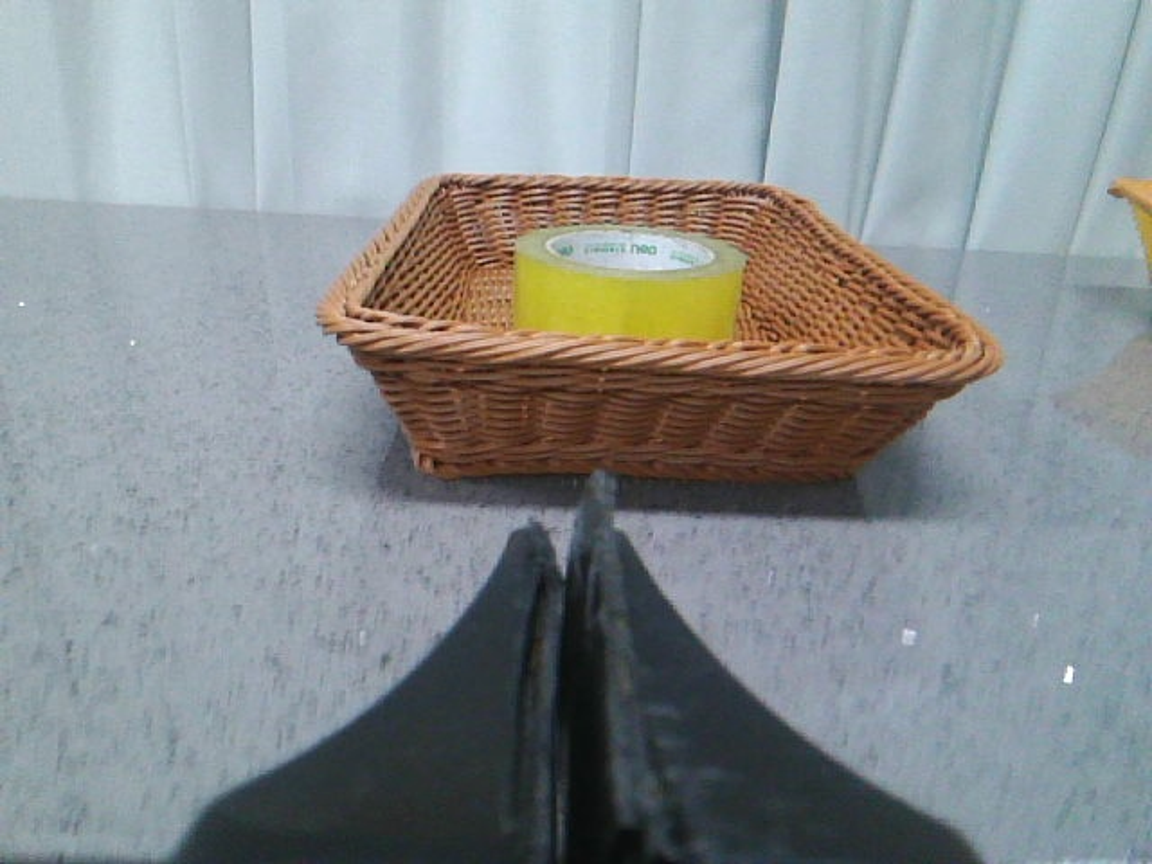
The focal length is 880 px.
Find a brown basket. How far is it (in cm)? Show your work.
Position in the image: (846, 351)
Opposite edges: (321, 323), (985, 331)
Size in the image = sqrt((985 - 321)^2 + (331 - 323)^2) = 664 px
Physical size ≈ 23.7 cm
Distance from the camera = focal length * physical size / size in the image = 880 * 23.7 / 664 = 31.4 cm
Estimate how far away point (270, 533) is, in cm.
29.6
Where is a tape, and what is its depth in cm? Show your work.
Position in the image: (609, 279)
Opposite edges: (516, 275), (740, 287)
Size in the image = sqrt((740 - 516)^2 + (287 - 275)^2) = 224 px
Physical size ≈ 10.4 cm
Distance from the camera = focal length * physical size / size in the image = 880 * 10.4 / 224 = 40.9 cm
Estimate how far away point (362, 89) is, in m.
0.730
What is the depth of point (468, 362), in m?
0.288
